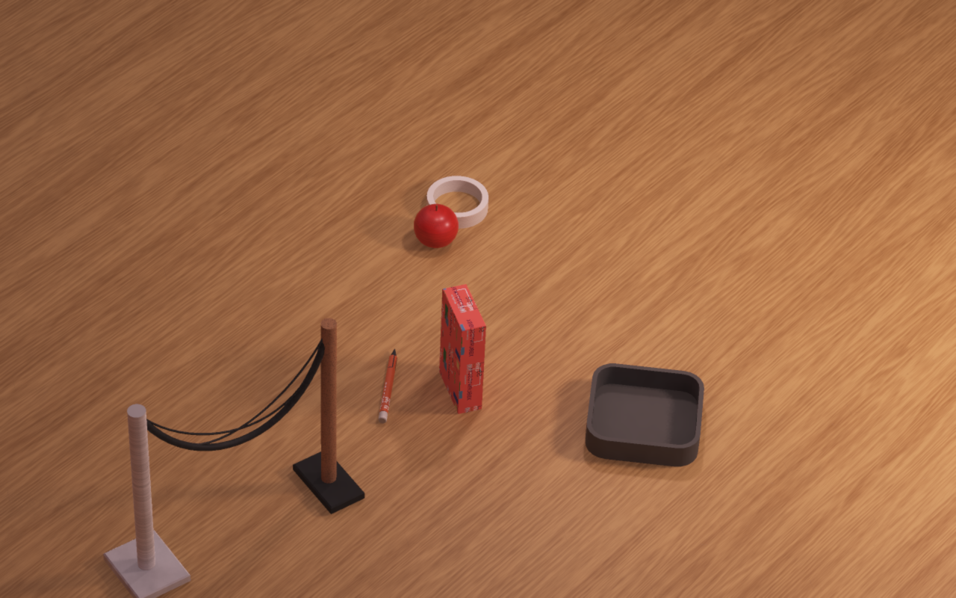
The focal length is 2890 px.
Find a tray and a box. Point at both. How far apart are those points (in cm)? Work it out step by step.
Tray: pixel (644, 415), depth ≈ 417.6 cm
Box: pixel (462, 348), depth ≈ 407.7 cm
Difference in the image plane ≈ 28.0 cm
Depth difference = 417.6 - 407.7 = 9.9 cm
Straight-line distance = √(difference in the image plane² + depth difference²) = √(28.0² + 9.9²) = 29.7 cm
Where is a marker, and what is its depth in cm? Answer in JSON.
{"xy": [388, 387], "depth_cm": 418.5}
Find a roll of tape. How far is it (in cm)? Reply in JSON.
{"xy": [465, 187], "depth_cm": 450.8}
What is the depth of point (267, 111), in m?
4.639
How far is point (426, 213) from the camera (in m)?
4.386
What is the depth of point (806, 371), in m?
4.256
